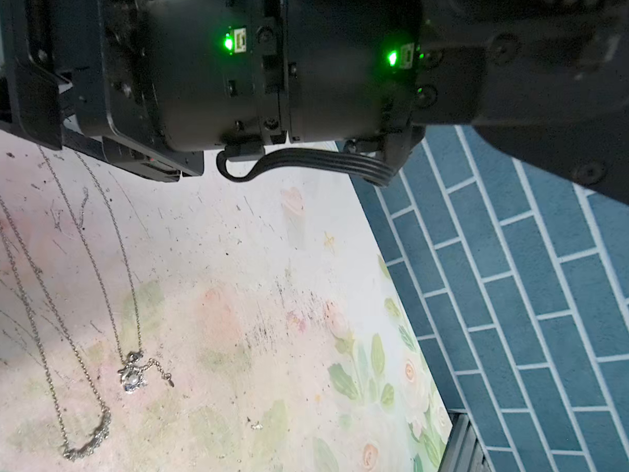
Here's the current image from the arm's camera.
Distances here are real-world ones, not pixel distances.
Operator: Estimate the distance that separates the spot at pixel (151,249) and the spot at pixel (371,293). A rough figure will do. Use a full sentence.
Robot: The spot at pixel (371,293) lies at a distance from the spot at pixel (151,249) of about 30 cm.
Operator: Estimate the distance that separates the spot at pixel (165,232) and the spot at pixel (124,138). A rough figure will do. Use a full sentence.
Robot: The spot at pixel (124,138) lies at a distance from the spot at pixel (165,232) of about 14 cm.
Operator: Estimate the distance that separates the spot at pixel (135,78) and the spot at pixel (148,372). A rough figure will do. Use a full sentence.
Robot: The spot at pixel (148,372) lies at a distance from the spot at pixel (135,78) of about 16 cm.
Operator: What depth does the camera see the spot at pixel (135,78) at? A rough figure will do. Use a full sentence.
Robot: The spot at pixel (135,78) is at a depth of 13 cm.
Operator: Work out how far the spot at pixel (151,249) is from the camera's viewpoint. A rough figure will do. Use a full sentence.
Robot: The spot at pixel (151,249) lies at roughly 23 cm from the camera.
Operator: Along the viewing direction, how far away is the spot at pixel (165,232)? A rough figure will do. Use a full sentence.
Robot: The spot at pixel (165,232) appears at a camera distance of 24 cm.
